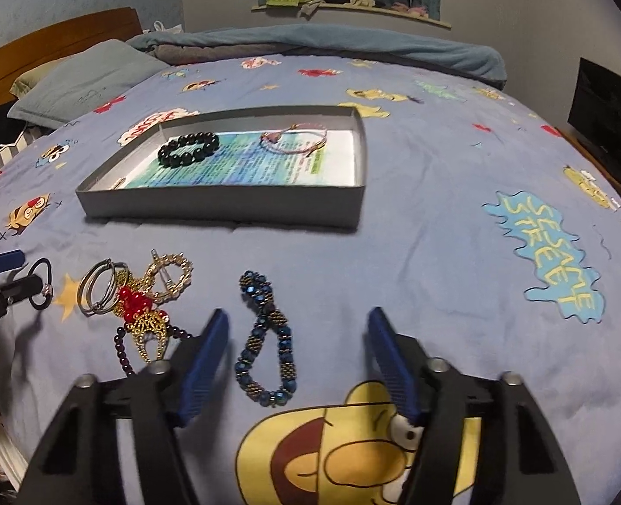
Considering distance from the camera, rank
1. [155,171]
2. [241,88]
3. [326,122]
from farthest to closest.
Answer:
[241,88]
[326,122]
[155,171]

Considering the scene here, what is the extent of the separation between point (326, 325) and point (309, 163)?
17.9 centimetres

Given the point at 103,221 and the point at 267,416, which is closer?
the point at 267,416

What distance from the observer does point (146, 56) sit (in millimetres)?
838

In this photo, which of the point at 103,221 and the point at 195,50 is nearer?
the point at 103,221

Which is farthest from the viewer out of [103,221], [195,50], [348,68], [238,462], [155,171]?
[195,50]

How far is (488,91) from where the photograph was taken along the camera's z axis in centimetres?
66.9

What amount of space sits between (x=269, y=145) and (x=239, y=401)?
26.9 cm

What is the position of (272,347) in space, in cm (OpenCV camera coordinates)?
(-1.9, 5.0, 13.3)

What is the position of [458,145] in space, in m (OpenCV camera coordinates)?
(0.206, -0.145, 0.308)

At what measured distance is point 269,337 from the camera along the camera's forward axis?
0.448 ft

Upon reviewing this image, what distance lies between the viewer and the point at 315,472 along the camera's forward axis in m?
0.09

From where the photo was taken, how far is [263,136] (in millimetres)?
310

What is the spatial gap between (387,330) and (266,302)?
0.07 meters

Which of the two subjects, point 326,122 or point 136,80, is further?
point 136,80

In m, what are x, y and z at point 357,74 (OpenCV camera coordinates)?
(0.138, -0.499, 0.630)

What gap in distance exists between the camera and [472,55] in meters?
0.74

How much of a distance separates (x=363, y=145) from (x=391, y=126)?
0.15 metres

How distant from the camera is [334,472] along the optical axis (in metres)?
0.09

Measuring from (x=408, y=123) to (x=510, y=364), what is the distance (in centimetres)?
35.1

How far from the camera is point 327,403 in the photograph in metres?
0.12

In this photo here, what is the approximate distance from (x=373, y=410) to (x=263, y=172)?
224 millimetres

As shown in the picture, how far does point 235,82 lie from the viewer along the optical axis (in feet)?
1.92
